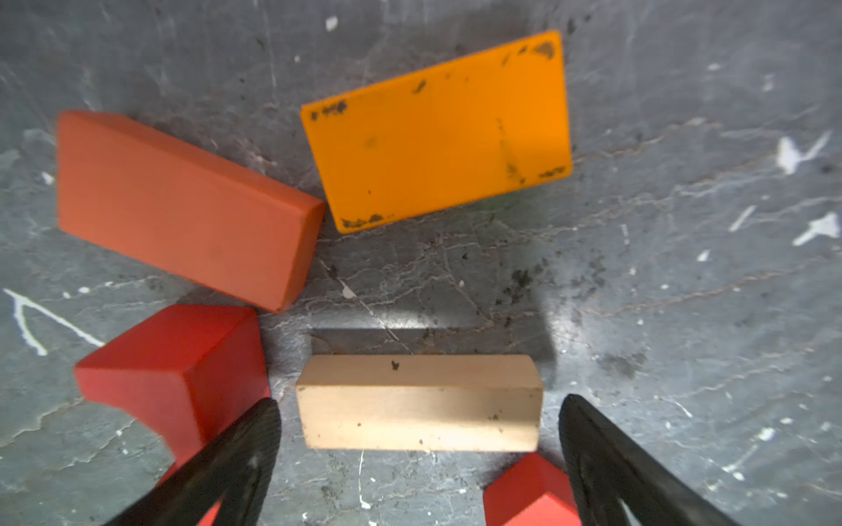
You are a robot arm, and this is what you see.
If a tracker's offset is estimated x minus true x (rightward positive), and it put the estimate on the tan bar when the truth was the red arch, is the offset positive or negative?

Positive.

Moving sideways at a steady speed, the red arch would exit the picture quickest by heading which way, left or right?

Left.

